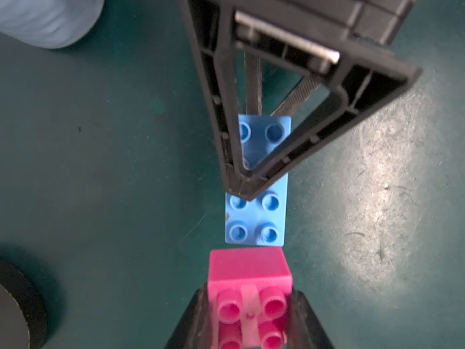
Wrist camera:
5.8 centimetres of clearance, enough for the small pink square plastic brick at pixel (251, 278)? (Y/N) Y.
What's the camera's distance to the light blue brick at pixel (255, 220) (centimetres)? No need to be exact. 12 centimetres.
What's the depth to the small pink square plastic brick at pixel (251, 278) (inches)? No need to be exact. 3 inches.
